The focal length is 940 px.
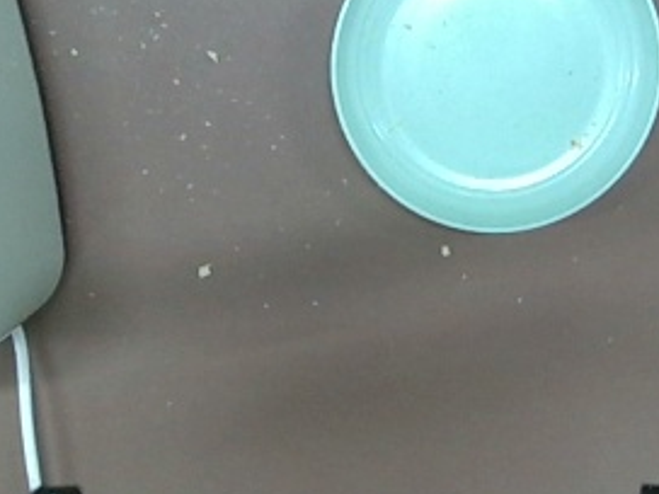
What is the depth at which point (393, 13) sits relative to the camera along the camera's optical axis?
1.824ft

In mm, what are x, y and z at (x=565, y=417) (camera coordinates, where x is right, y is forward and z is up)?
(155, 616, -111)

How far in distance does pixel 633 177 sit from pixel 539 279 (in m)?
0.088

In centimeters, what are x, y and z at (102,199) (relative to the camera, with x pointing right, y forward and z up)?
(-13.9, 59.8, 3.1)

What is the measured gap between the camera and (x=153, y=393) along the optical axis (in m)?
0.626

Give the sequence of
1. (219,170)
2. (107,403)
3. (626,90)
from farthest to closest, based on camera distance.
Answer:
(107,403), (219,170), (626,90)

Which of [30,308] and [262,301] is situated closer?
[30,308]

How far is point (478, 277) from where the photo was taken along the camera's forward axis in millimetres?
598

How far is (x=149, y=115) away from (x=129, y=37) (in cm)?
4.8

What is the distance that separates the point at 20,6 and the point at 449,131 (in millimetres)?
269

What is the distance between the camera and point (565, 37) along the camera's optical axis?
1.816ft

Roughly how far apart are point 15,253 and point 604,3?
0.363 meters

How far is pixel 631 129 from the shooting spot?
0.555 meters

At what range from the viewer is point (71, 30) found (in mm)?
574

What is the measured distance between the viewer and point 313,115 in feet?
1.899

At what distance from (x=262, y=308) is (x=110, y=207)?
0.114 metres

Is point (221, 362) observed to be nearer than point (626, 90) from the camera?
No

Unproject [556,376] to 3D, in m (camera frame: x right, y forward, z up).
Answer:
(0.148, 0.610, -0.084)

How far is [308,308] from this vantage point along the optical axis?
60.8cm

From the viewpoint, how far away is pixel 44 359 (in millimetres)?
624

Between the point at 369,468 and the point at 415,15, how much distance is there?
294 millimetres

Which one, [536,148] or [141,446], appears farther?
[141,446]

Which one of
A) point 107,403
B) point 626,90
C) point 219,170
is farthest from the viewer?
point 107,403
